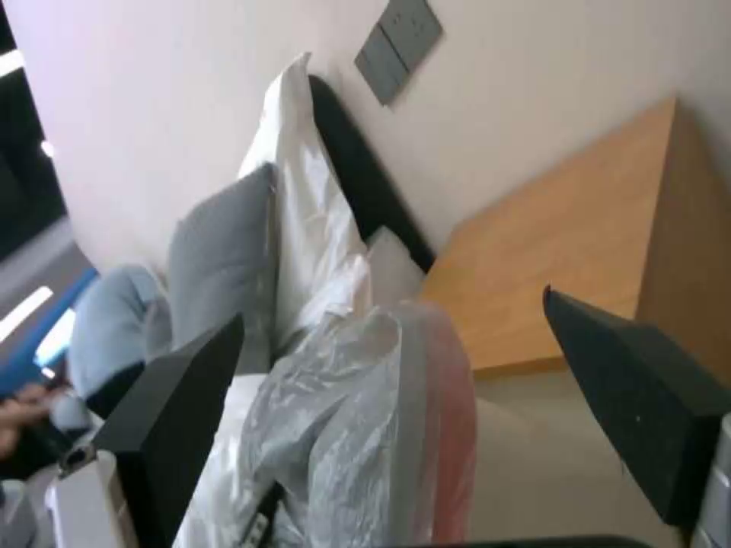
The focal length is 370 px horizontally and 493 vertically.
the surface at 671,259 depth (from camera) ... 0.354 m
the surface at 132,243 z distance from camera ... 2.478 m
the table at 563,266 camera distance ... 0.404 m
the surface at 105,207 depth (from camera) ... 2.399 m
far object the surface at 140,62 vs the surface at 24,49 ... the surface at 24,49
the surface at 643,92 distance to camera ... 0.489 m
